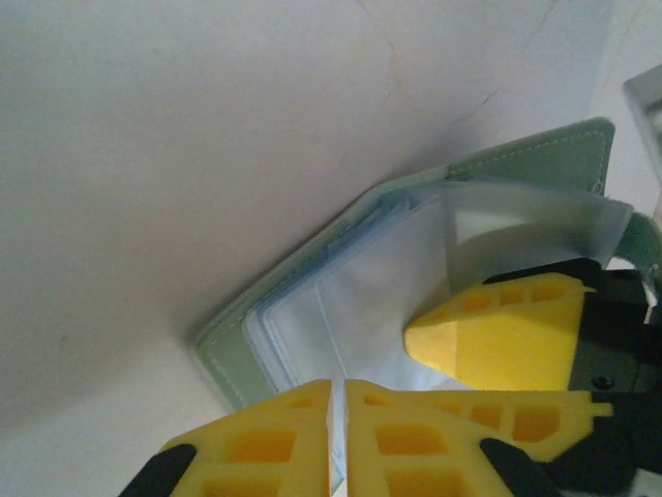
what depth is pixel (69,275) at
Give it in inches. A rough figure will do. 3 inches
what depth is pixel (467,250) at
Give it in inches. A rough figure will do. 6 inches
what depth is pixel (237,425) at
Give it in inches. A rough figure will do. 3 inches
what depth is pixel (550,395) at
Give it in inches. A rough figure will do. 4 inches
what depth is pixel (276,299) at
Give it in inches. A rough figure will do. 5 inches
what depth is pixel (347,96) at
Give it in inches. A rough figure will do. 5 inches
